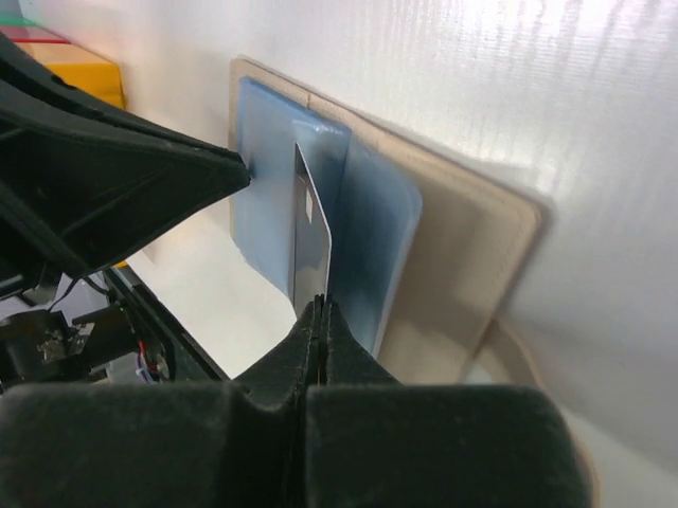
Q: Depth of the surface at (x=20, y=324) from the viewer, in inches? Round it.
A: 16 inches
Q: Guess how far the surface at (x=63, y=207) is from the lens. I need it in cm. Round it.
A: 16 centimeters
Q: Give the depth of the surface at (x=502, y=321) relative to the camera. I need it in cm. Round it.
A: 13 centimeters
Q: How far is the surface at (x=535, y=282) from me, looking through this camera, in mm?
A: 121 millimeters
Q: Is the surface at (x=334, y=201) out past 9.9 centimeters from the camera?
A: Yes
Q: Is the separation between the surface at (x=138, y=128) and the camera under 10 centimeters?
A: No
